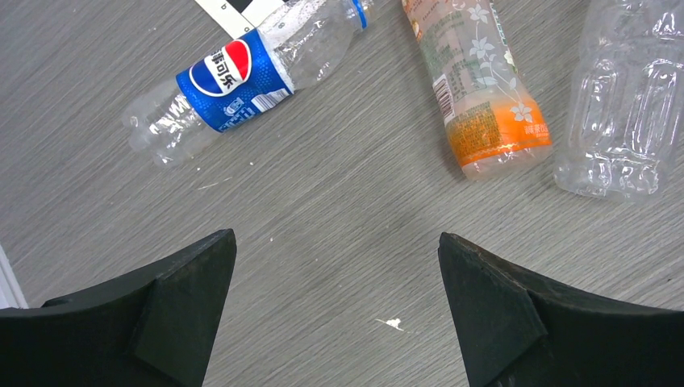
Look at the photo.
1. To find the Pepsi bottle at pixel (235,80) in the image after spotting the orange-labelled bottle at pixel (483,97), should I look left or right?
left
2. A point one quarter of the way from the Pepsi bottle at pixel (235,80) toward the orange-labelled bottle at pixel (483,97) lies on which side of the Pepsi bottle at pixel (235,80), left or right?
right
